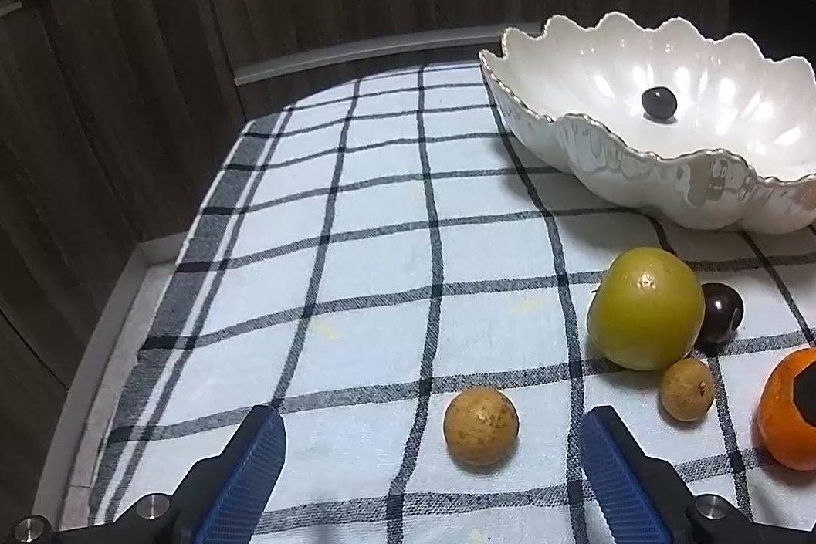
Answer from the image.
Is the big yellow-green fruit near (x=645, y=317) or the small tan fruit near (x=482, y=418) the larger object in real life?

The big yellow-green fruit

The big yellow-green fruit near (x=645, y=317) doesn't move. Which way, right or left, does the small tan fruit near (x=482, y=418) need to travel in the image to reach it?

Right

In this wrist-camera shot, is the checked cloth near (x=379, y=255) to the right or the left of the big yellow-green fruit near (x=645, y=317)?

Left

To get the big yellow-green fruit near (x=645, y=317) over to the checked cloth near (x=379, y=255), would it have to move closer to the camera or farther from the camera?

Farther

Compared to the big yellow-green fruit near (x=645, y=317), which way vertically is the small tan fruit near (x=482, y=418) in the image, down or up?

Down

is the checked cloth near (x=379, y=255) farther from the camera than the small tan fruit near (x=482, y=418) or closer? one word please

Farther

